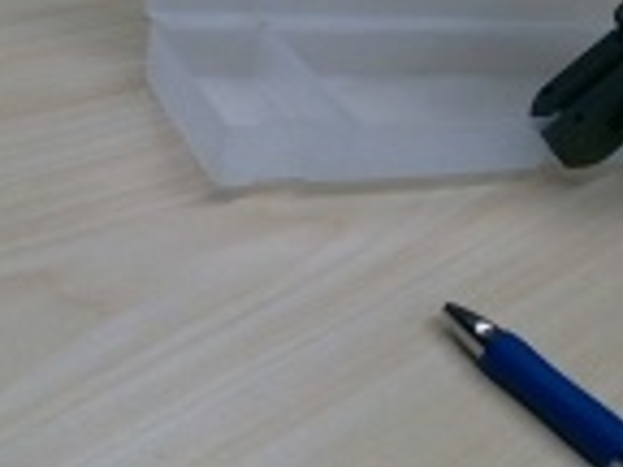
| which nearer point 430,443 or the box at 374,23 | point 430,443 |
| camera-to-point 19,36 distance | 31.3 cm |
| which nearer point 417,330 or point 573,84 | point 417,330 |
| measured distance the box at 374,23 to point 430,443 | 17.3 cm |
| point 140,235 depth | 25.2 cm |
